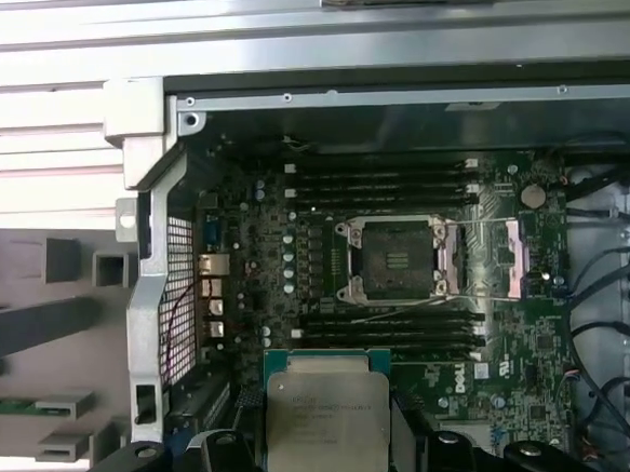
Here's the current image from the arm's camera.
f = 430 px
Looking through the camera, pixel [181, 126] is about 22.2 centimetres away.
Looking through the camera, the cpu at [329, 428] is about 14.9 centimetres away.
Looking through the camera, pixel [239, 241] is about 37.0 centimetres away.
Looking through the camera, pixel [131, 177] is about 22.3 centimetres away.
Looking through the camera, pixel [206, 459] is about 10.2 centimetres away.
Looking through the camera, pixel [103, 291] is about 37.9 centimetres away.
